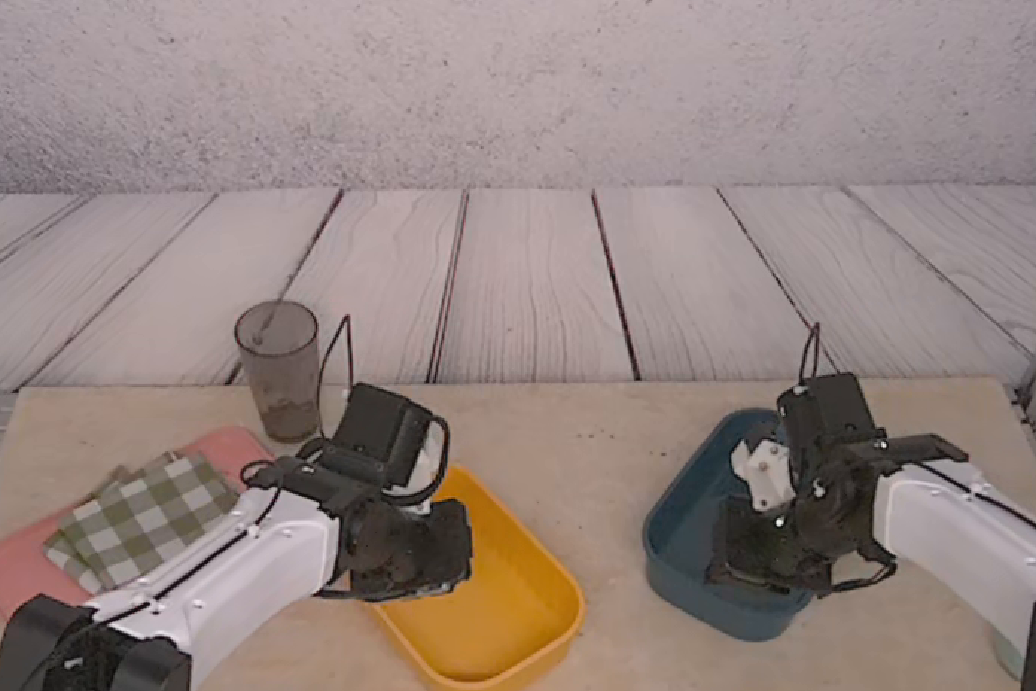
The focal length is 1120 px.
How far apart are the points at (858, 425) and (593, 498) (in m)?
0.38
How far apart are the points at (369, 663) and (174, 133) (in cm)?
52.1
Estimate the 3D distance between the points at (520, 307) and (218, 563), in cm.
65.1
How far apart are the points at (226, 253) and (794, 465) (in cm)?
60.8
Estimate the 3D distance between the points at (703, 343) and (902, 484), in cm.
54.9
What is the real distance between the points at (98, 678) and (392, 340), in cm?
70.8
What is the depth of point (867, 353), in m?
1.24
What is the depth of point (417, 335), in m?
1.22
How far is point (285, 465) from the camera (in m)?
0.74
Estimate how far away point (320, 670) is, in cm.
102.0
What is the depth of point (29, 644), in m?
0.54
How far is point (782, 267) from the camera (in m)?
1.16
